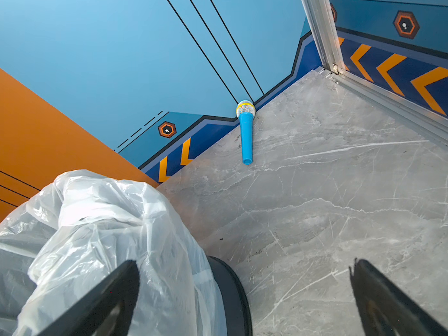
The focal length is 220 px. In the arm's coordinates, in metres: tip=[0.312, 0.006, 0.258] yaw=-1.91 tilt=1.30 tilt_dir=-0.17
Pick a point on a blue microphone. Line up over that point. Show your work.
Blue microphone: pixel (246, 133)
Where the gripper would land: (355, 335)
Offset right in the picture ≈ -0.119 m
Offset up in the picture ≈ 0.360 m
Picture right, in the arm's axes = (cos(yaw), sin(yaw)) = (cos(-1.91), sin(-1.91)) = (-0.333, -0.943)
Picture up, in the arm's axes = (-sin(yaw), cos(yaw)) = (0.943, -0.333)
Move = offset right * picture right + offset up * picture up = -0.119 * (-0.333, -0.943) + 0.360 * (0.943, -0.333) = (0.379, -0.008) m
New position = tip + move = (0.312, 0.006) + (0.379, -0.008) = (0.691, -0.002) m
Length of the move = sqrt(0.379^2 + (-0.008)^2) = 0.379 m
Already lined up (within 0.02 m)? 0.379 >= 0.02, so no
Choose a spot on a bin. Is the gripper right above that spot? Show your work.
Bin: pixel (93, 227)
Where the gripper would land: (355, 335)
Offset right in the picture ≈ -0.116 m
Offset up in the picture ≈ 0.042 m
Picture right, in the arm's axes = (cos(yaw), sin(yaw)) = (cos(-1.91), sin(-1.91)) = (-0.333, -0.943)
Picture up, in the arm's axes = (-sin(yaw), cos(yaw)) = (0.943, -0.333)
Move = offset right * picture right + offset up * picture up = -0.116 * (-0.333, -0.943) + 0.042 * (0.943, -0.333) = (0.078, 0.095) m
New position = tip + move = (0.312, 0.006) + (0.078, 0.095) = (0.390, 0.101) m
Length of the move = sqrt(0.078^2 + 0.095^2) = 0.123 m
Lined up (within 0.02 m)? 0.123 >= 0.02, so no
